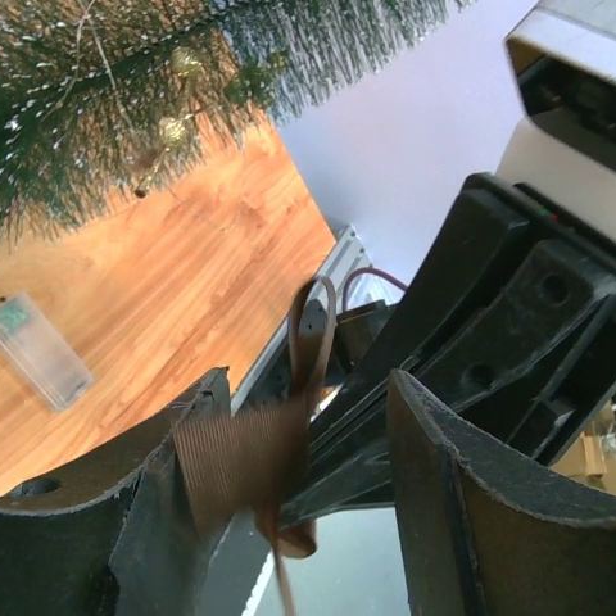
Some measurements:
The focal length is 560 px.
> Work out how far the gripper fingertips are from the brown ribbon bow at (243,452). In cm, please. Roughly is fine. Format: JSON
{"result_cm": 3}
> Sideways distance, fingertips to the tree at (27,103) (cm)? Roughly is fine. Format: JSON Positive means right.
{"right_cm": -12}
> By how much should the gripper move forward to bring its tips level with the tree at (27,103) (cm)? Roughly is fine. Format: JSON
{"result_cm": 13}
